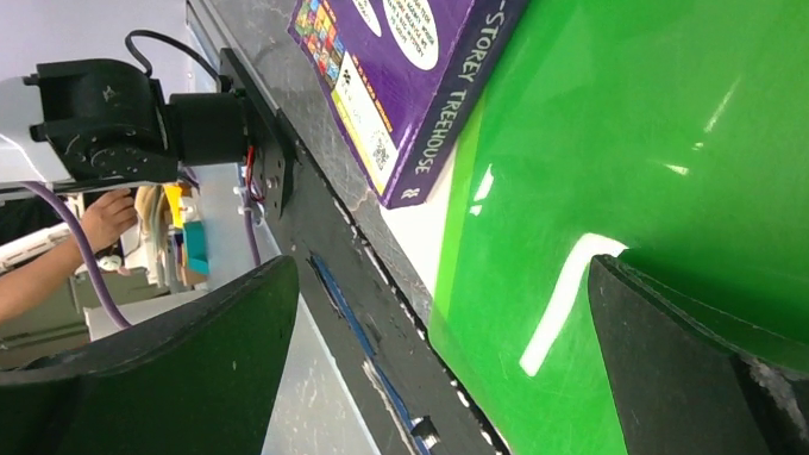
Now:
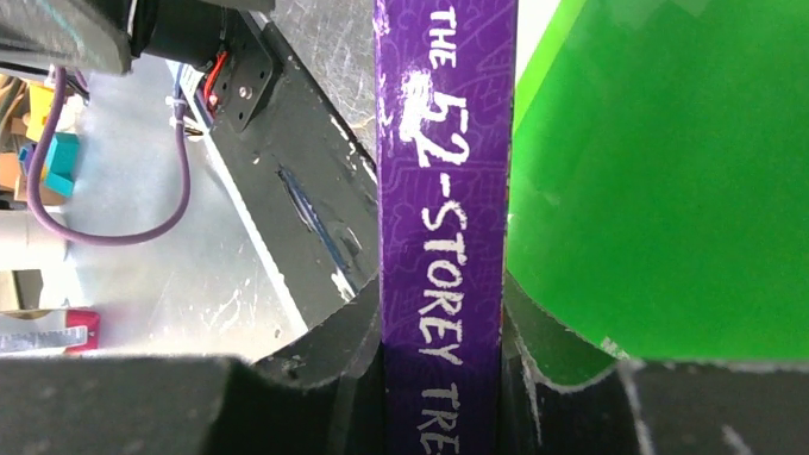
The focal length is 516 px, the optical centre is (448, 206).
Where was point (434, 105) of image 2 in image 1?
moved
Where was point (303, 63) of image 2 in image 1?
[307, 147]
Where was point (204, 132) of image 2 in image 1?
[261, 219]
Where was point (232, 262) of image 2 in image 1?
[302, 342]
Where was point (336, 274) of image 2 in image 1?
[366, 362]
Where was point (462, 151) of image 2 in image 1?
moved
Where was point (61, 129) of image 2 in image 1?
[188, 219]
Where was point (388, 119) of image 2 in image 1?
moved
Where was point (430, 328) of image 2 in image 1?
moved
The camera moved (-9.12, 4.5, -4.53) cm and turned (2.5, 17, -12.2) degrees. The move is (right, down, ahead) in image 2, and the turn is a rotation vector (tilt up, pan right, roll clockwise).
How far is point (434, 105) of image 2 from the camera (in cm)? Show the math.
Same point in image 1: it moved, so can't triangulate
Depth ≈ 7.6 cm
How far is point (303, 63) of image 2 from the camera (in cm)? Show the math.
Same point in image 1: (307, 147)
Lens distortion: small
Without the rotation = (307, 147) rotated by (-2.5, -17, 12.2) degrees = (141, 113)
Disparity in x = 141 − 303 = -162 px
Pixels from centre = 141 − 448 = -307 px
Depth = (focal length × move right − pixels from centre × move ahead) / disparity = (516 × (-9.12) − (-307) × (-4.53)) / (-162) = (-4705.92 − 1390.71) / (-162) = -6096.63 / (-162) = 37.6 cm
